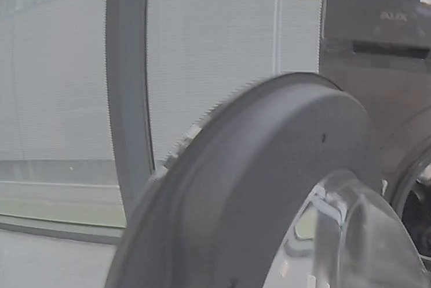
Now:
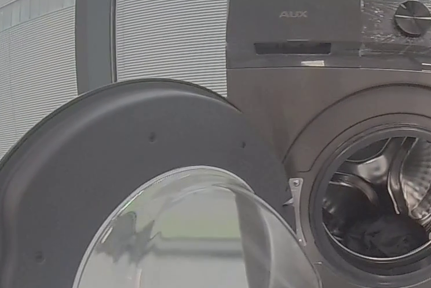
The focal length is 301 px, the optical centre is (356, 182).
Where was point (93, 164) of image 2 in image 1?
[283, 167]
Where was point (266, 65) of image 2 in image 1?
[363, 65]
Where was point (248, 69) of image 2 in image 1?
[346, 67]
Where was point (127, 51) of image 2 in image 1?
[159, 38]
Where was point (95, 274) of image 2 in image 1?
out of view
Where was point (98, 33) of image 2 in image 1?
[130, 18]
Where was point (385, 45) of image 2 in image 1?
out of view
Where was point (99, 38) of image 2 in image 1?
[131, 23]
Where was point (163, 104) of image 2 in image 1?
[332, 102]
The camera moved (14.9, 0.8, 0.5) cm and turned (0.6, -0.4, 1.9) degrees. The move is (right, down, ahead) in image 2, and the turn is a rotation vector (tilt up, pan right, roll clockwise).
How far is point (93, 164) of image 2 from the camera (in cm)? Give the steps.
Match in image 1: (283, 167)
Lens distortion: too large to triangulate
Estimated depth ≈ 17.8 cm
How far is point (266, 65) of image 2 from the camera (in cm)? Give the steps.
Match in image 1: (363, 65)
Lens distortion: too large to triangulate
Estimated depth ≈ 44.5 cm
